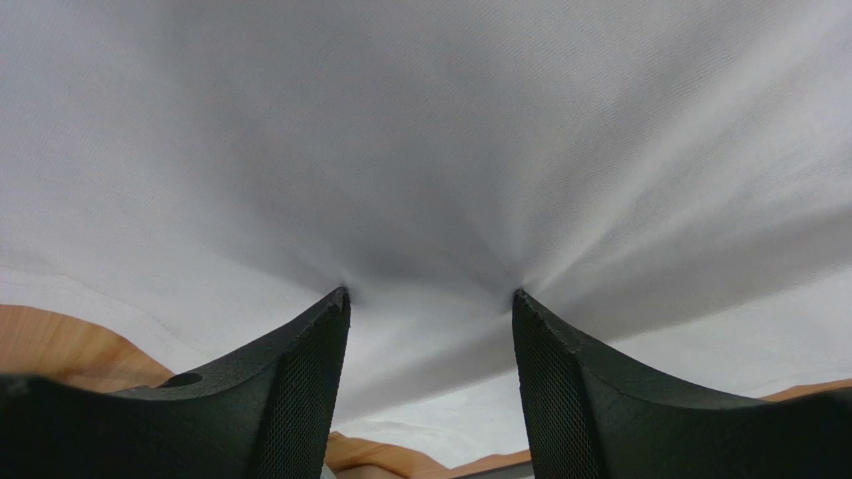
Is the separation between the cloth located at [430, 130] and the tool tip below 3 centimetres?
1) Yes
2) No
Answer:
2)
